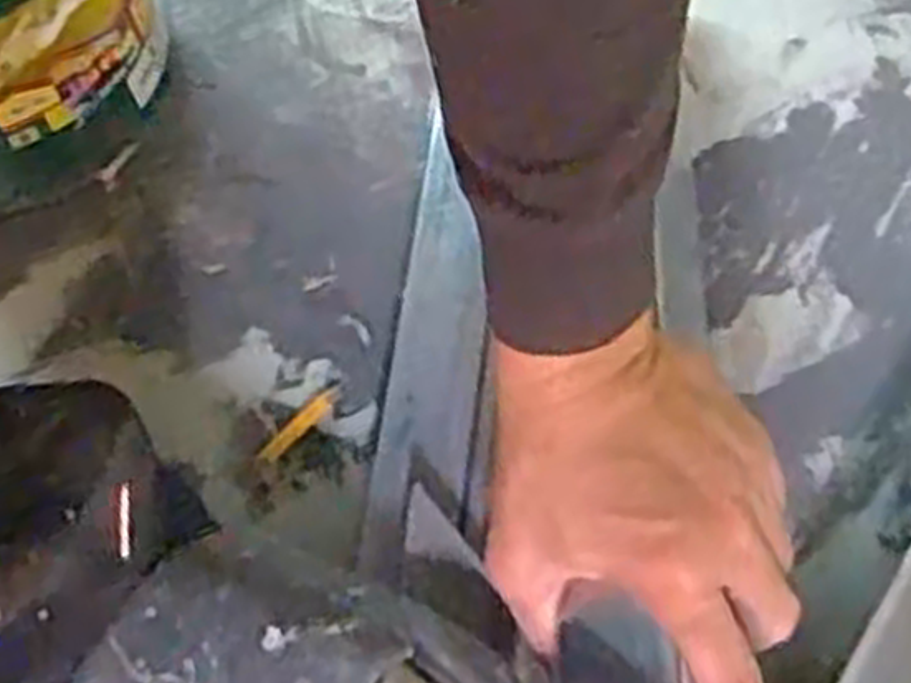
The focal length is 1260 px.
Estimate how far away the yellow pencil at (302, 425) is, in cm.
59.3
